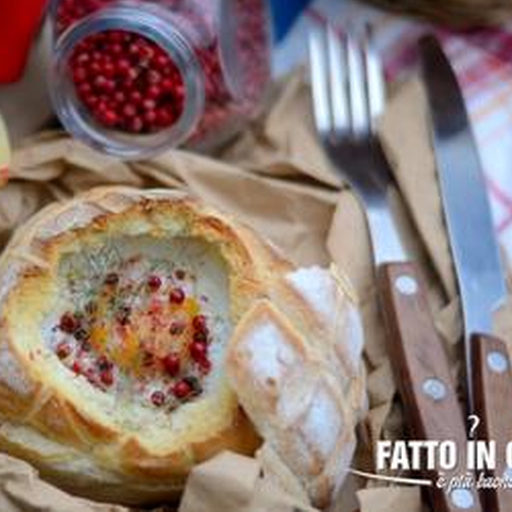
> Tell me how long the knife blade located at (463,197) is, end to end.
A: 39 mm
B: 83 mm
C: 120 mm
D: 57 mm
C
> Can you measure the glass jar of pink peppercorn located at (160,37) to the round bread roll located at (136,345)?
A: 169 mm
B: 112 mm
B
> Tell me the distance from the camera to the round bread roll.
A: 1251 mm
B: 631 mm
B
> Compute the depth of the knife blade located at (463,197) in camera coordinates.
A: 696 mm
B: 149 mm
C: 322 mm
A
